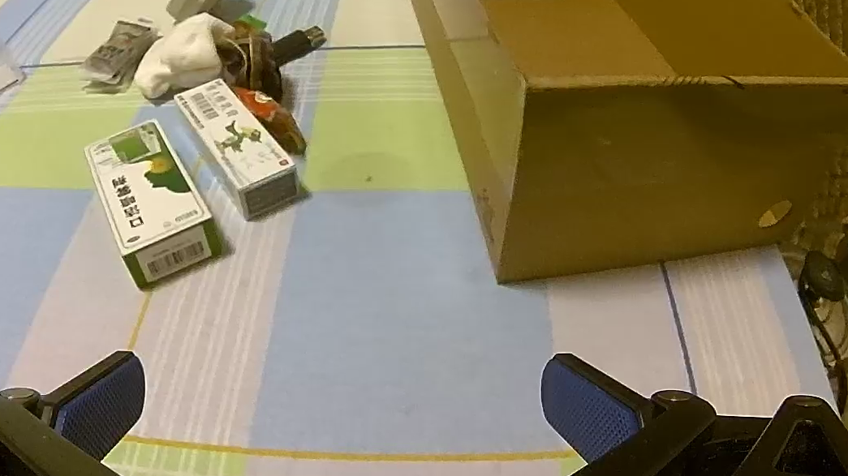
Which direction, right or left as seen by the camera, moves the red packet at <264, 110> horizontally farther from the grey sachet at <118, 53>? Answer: right
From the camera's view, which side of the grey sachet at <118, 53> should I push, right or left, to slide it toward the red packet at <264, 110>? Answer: left
